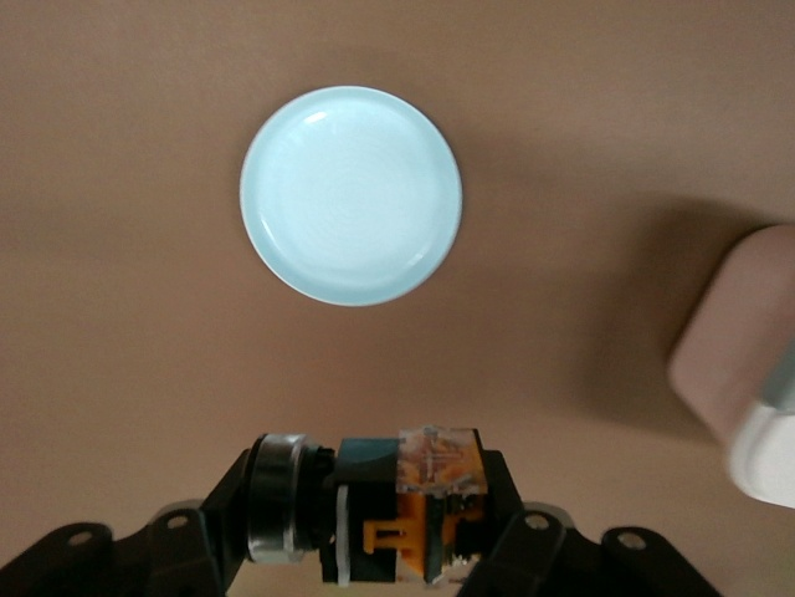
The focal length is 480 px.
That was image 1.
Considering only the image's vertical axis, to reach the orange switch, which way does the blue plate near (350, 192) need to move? down
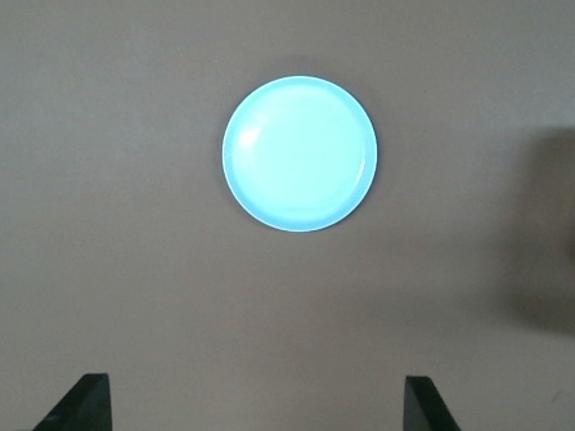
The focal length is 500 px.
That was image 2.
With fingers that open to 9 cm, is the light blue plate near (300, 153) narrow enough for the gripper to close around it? no
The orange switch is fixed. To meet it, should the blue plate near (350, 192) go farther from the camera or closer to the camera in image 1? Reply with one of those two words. closer
